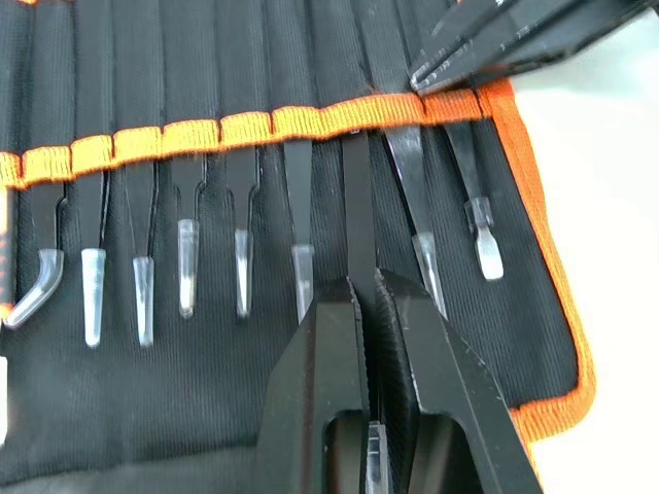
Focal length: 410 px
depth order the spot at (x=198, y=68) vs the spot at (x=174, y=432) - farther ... The spot at (x=198, y=68).
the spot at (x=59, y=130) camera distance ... 125 mm.
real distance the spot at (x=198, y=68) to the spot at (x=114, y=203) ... 50 mm.
